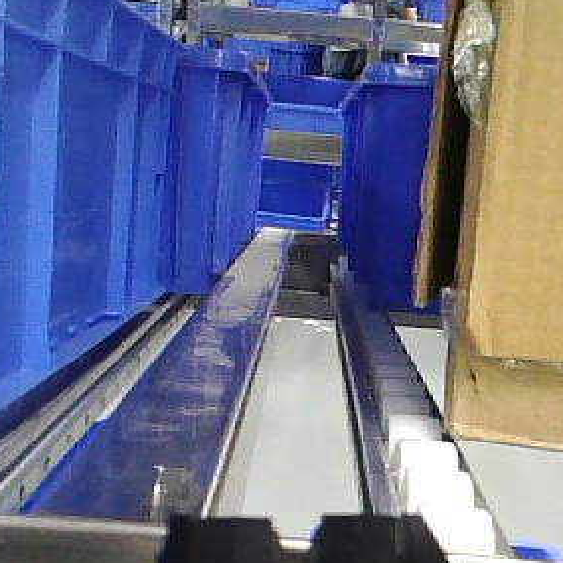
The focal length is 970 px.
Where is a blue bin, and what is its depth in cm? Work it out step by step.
Position in the image: (388, 101)
Edges: (369, 293), (392, 63)
Apparent span = √((392 − 369)² + (293 − 63)²) = 231 px
True span ≈ 16.3 cm
Depth = focal length × true span ÷ apparent span = 970 × 16.3 ÷ 231 = 68.4 cm
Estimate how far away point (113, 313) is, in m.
0.507
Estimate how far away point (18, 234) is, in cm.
34.7
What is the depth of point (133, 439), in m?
0.306
